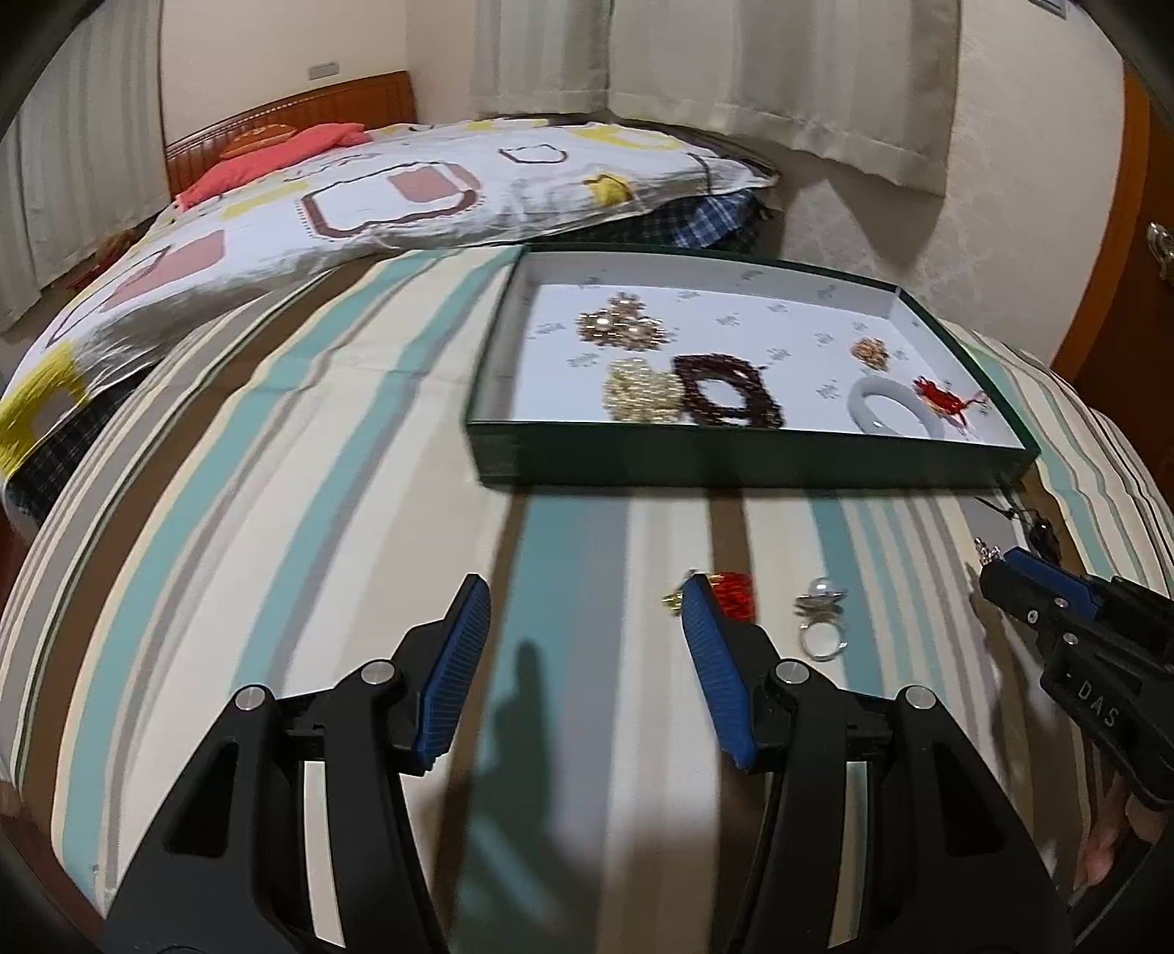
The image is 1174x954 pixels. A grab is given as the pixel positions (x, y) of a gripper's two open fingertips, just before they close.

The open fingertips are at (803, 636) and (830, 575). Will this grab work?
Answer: Yes

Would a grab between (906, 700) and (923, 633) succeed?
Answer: No

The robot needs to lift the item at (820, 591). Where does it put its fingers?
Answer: [[799, 635], [831, 575]]

